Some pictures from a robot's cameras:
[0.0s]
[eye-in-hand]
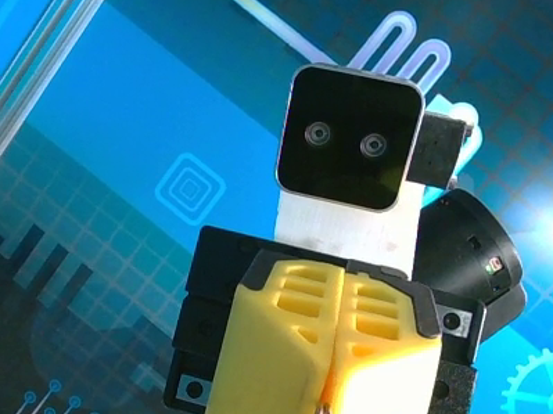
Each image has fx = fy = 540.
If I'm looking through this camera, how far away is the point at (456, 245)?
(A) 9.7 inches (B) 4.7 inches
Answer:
(A) 9.7 inches
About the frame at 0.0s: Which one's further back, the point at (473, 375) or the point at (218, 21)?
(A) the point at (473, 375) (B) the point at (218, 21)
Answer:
(B) the point at (218, 21)
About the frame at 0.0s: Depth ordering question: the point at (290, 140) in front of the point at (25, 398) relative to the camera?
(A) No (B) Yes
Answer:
(B) Yes
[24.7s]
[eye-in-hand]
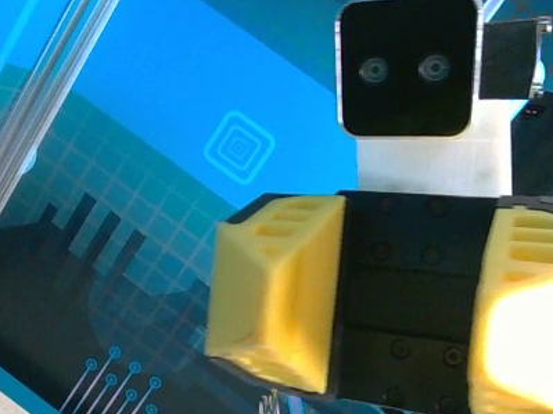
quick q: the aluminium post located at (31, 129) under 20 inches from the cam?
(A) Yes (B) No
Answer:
(B) No
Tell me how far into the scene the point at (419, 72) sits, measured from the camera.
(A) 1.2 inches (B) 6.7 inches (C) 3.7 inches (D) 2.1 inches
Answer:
(B) 6.7 inches
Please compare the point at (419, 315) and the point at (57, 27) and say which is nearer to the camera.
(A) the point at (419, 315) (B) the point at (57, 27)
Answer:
(A) the point at (419, 315)
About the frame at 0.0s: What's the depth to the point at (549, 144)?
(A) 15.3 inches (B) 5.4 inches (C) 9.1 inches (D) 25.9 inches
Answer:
(D) 25.9 inches
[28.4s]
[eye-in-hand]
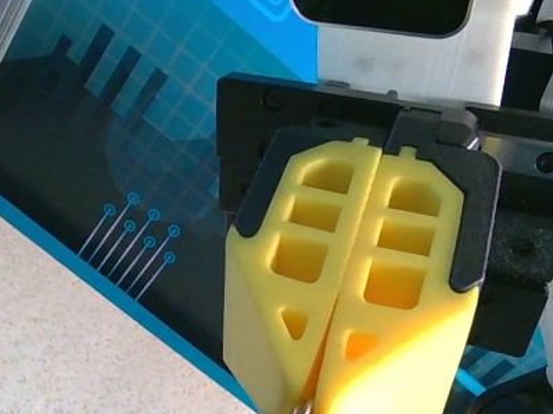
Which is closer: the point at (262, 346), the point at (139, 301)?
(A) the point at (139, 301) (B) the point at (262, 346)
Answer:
(B) the point at (262, 346)
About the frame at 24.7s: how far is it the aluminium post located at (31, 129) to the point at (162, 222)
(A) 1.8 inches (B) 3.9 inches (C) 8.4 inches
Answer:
(C) 8.4 inches
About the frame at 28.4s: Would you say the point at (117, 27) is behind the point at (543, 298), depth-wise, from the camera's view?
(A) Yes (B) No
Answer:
(A) Yes
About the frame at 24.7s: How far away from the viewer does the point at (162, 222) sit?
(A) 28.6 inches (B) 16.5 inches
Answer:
(A) 28.6 inches
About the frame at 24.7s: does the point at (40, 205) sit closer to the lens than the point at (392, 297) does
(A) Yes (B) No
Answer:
(B) No
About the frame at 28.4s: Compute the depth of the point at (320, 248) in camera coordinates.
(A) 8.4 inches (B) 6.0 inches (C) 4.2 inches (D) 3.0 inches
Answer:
(C) 4.2 inches
